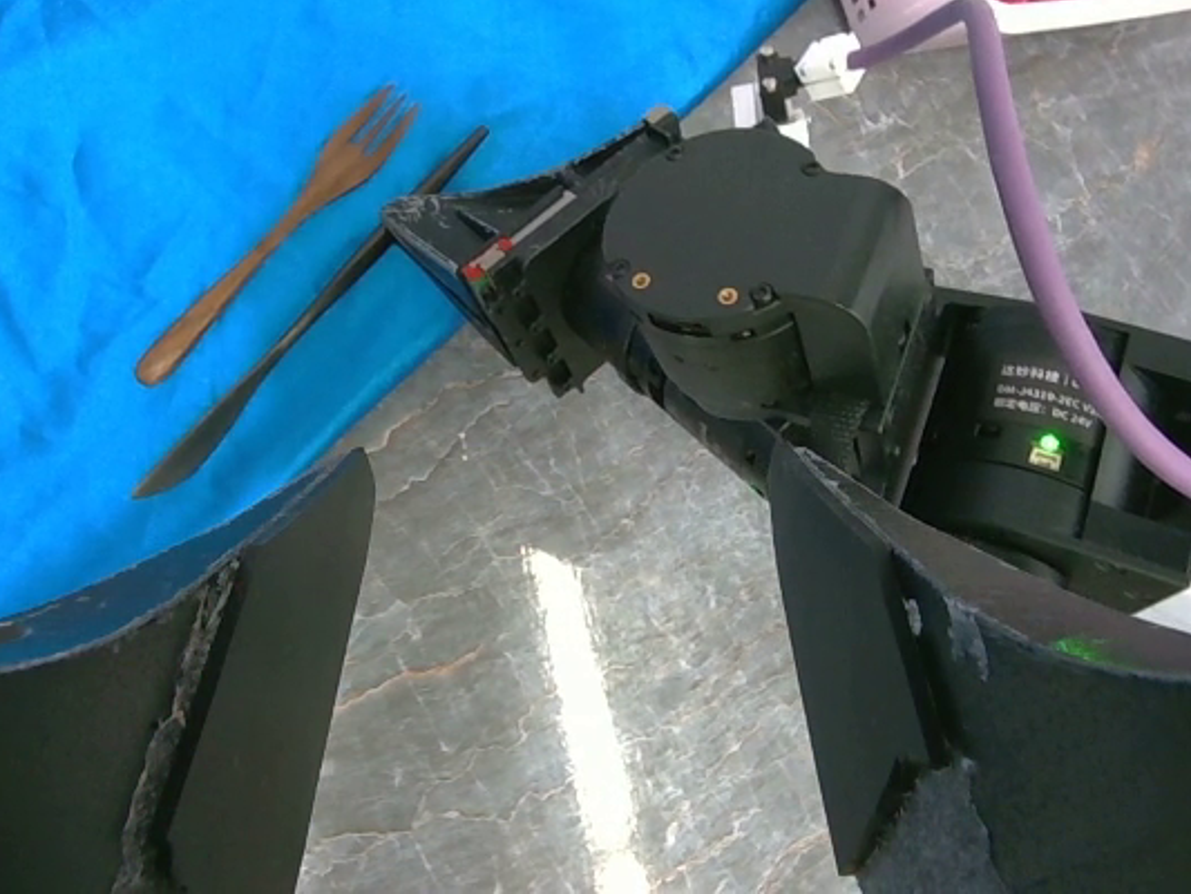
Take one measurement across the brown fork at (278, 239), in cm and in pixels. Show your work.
Real size ≈ 16.5 cm
Edges: (150, 386), (404, 97)
Size in the image = √((404 - 150)² + (386 - 97)²) = 385 px
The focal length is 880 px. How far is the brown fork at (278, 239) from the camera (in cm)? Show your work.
Distance from the camera = focal length · real size / size in the image = 880 · 16.5 / 385 = 37.7 cm
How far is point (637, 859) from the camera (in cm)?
37.3
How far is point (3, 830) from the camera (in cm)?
6.0
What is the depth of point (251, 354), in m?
0.355
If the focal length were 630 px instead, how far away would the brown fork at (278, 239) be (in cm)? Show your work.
Distance from the camera = focal length · real size / size in the image = 630 · 16.5 / 385 = 27.0 cm
